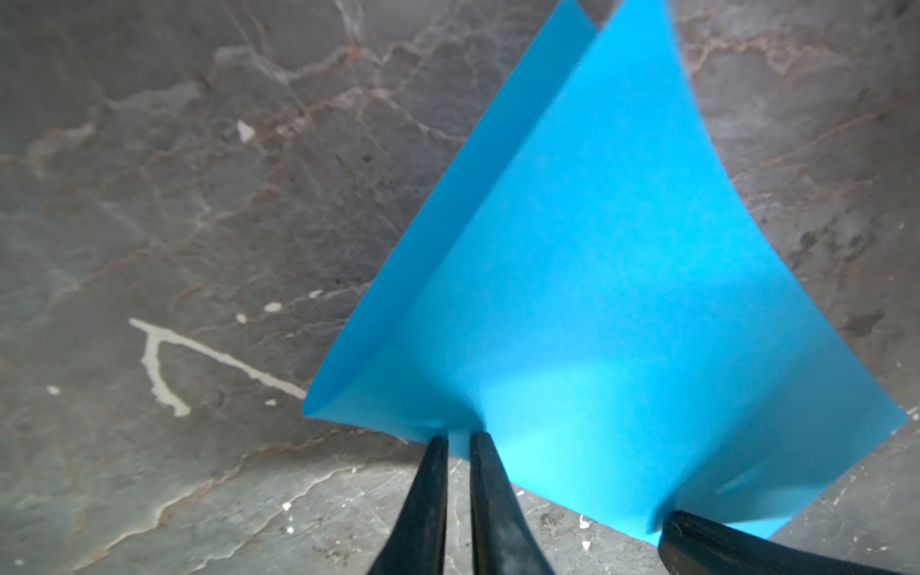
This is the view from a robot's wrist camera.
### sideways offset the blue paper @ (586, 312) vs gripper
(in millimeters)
Right: 34 mm.

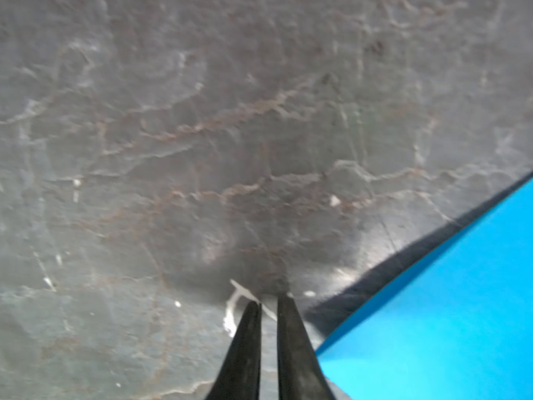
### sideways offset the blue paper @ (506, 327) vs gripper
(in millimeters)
Right: 79 mm.

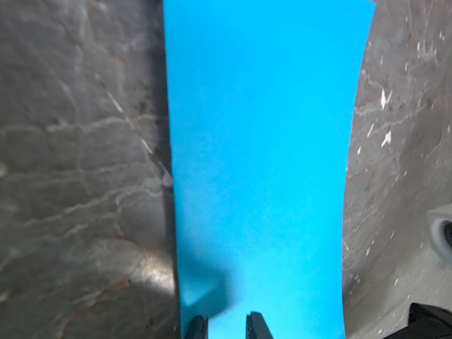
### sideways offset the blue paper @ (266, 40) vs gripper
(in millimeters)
Right: 14 mm.

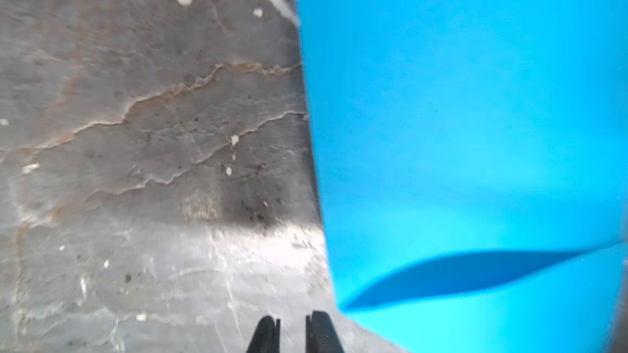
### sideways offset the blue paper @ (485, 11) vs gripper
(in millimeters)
Right: 53 mm.

